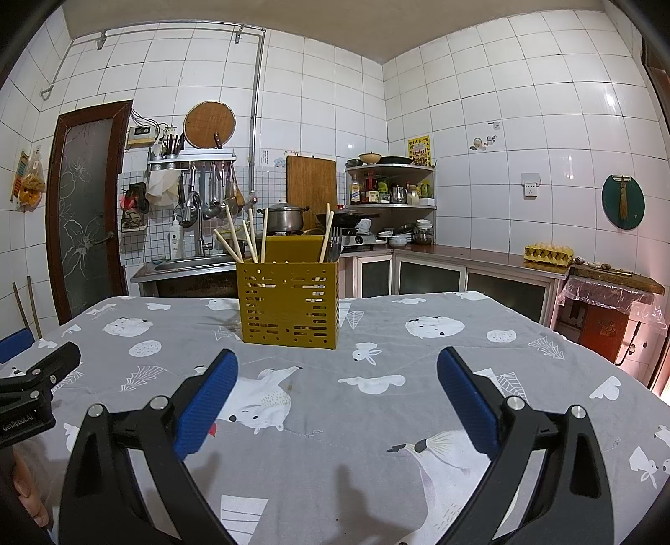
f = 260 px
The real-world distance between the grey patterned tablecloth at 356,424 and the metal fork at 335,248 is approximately 276 mm.
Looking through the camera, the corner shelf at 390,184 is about 2090 mm away.
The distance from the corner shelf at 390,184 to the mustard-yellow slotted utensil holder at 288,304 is 1981 mm.
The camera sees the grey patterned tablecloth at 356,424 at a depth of 216 mm.
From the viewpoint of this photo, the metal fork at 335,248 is 419 mm away.
